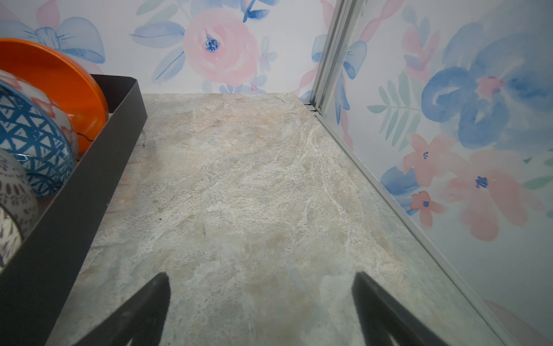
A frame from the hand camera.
Point (316, 292) — depth (centimeters)? A rough figure will do. Answer: 17
Identify the one closer to the camera: point (144, 37) or point (294, 245). Answer: point (294, 245)
Camera distance of point (102, 153) (centimeters)? A rough figure will do. Answer: 18
What depth would a depth sensor at the camera report for point (156, 139) (centimeters)? A rough figure will do. Answer: 29
the depth at point (83, 29) (centimeters)? A rough figure will do. Answer: 31
camera to point (210, 107) distance pls
Measure in centimeters. A rough figure will do. Answer: 37
